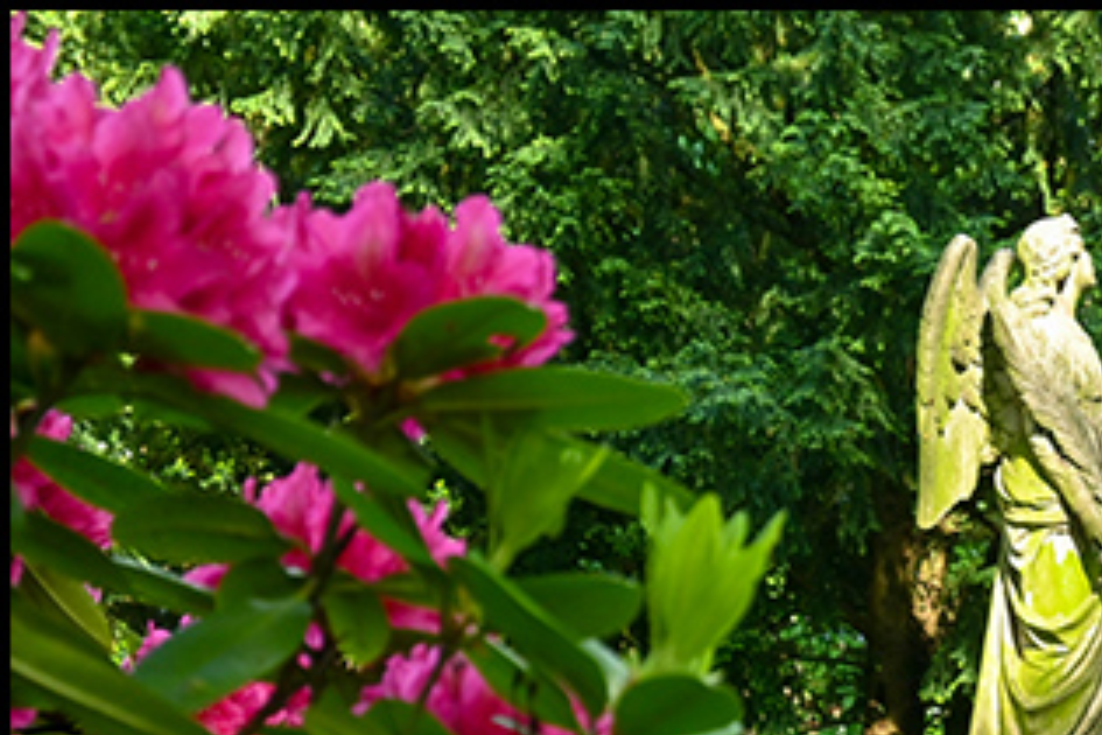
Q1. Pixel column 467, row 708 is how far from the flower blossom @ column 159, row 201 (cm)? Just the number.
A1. 22.0

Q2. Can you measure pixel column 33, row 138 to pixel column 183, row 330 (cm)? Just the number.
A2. 9.3

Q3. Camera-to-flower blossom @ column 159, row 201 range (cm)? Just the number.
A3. 119.3

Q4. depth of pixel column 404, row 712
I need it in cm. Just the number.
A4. 122.3

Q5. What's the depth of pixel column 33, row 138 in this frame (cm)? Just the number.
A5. 119.7

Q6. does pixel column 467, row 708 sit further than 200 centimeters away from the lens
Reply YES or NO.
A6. NO.

